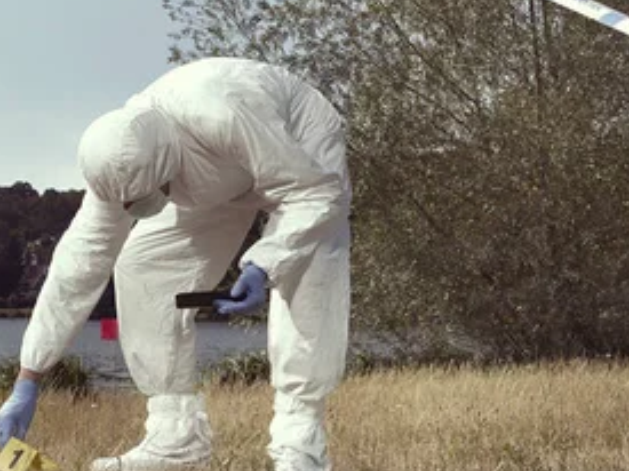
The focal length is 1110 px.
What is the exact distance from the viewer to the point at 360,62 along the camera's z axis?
12802 mm

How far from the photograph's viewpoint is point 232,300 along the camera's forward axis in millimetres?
3855

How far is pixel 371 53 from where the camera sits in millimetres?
12923

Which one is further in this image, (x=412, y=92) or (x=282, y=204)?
(x=412, y=92)

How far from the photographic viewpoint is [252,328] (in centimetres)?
1306

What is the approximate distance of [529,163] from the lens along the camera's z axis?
12.2 m

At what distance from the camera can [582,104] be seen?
40.4ft

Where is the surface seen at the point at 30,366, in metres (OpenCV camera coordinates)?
(-1.16, 0.54, 4.53)

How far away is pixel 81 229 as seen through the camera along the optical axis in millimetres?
4590

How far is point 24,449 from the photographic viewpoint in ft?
14.2

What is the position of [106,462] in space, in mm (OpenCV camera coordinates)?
(-908, 991, 4843)

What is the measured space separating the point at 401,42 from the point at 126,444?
26.1 feet

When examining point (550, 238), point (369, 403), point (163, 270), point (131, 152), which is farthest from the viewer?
point (550, 238)

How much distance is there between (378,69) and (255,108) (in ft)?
28.8

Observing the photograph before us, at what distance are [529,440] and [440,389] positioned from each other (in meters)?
2.45

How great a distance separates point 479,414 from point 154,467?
8.14 ft

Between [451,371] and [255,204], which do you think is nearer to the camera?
[255,204]

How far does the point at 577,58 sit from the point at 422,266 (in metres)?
2.87

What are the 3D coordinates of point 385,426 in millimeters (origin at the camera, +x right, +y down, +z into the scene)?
(407, 1104, 6521)

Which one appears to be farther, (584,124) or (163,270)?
(584,124)

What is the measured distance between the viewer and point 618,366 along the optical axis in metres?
10.3

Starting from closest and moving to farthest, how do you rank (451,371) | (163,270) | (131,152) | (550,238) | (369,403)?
1. (131,152)
2. (163,270)
3. (369,403)
4. (451,371)
5. (550,238)

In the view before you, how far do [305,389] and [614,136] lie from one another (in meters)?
9.14
